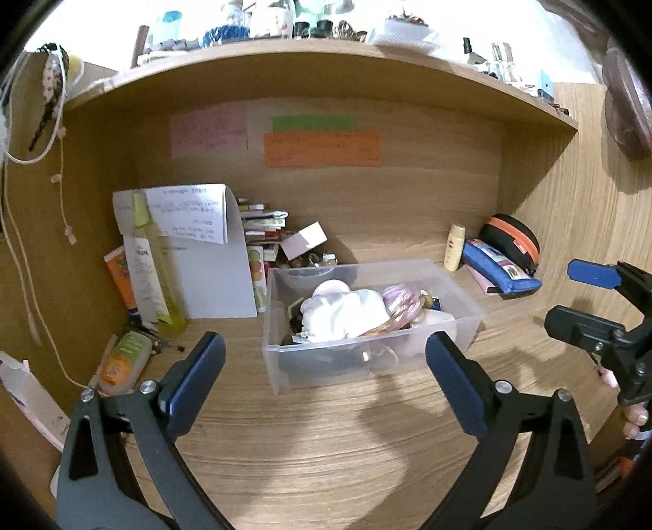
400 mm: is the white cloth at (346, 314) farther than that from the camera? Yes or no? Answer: no
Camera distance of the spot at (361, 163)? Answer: 428 mm
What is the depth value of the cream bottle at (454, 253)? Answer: 481 mm
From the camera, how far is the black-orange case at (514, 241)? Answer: 387 mm
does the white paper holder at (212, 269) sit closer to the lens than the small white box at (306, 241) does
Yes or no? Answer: yes
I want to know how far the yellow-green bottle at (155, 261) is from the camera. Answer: 282 mm
